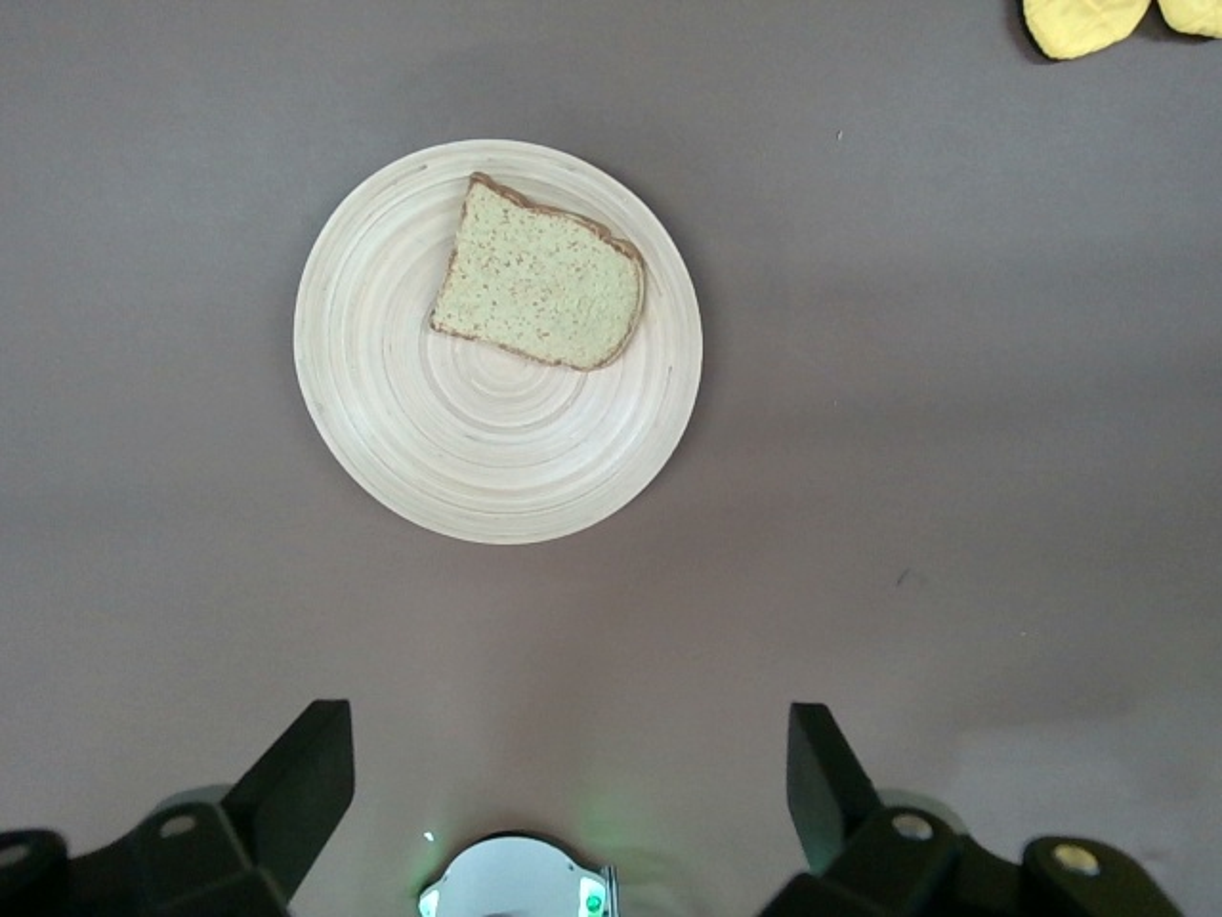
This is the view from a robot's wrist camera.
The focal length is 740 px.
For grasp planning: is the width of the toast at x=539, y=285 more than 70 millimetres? Yes
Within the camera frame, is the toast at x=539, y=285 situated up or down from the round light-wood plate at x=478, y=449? Up
